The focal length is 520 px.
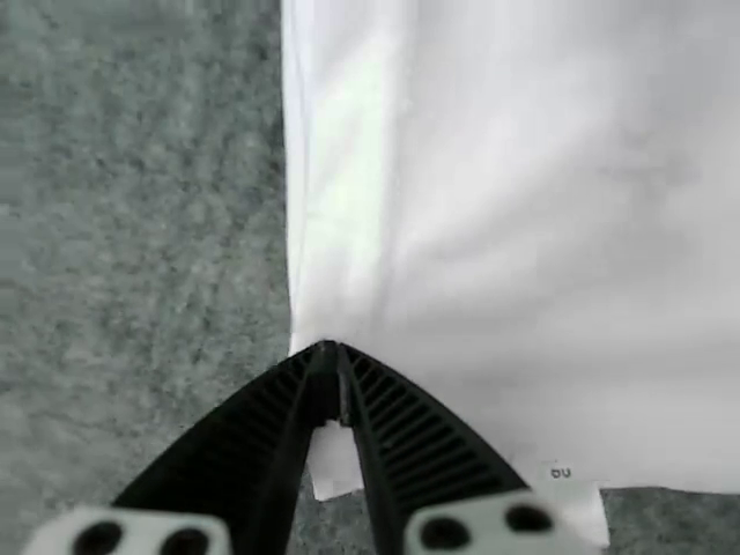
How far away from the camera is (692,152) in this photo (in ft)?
0.372

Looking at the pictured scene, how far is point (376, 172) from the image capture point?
0.378 feet

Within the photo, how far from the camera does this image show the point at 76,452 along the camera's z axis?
13.5cm

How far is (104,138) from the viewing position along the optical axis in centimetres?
11.3

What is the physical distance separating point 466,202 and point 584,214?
2.6 cm

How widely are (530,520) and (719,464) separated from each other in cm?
8.7

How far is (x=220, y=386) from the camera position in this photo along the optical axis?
0.423ft

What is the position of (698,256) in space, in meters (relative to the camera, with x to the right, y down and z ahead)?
(0.077, -0.003, 0.119)

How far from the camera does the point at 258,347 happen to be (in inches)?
4.96

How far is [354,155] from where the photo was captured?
114 mm

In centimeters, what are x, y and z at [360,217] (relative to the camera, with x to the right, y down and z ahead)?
(0.1, -1.2, 11.9)

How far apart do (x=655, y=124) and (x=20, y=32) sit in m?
0.133

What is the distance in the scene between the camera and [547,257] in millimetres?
120

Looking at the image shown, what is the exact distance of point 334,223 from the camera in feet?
0.392

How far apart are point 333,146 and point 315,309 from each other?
0.125 ft

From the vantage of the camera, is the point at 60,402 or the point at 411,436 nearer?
the point at 411,436

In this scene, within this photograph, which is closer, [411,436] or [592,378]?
[411,436]

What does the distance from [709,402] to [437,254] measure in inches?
3.02

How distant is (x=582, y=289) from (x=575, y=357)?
1.7 cm

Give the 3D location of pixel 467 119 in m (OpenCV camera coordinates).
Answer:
(0.024, -0.032, 0.112)
